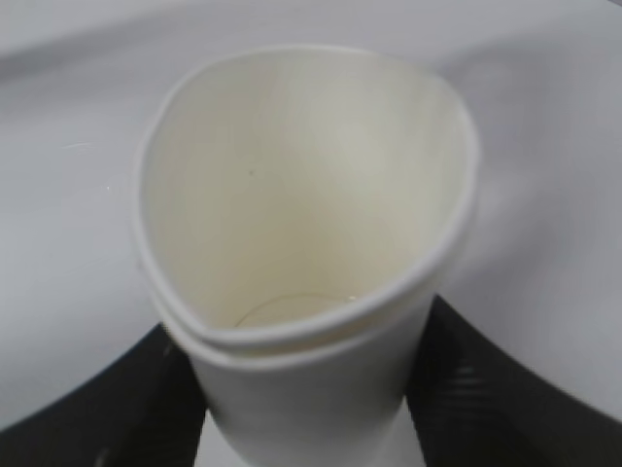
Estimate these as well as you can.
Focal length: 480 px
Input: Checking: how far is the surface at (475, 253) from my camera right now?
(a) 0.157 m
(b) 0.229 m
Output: (b) 0.229 m
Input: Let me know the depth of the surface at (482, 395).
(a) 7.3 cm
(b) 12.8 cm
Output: (a) 7.3 cm
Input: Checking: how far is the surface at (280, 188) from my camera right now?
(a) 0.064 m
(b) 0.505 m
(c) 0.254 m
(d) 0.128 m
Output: (d) 0.128 m
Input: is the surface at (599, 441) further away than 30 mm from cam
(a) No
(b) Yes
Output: (b) Yes
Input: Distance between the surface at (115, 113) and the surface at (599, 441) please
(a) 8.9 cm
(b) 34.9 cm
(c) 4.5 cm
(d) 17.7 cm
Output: (b) 34.9 cm
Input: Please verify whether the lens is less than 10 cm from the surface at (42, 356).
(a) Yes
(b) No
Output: (b) No
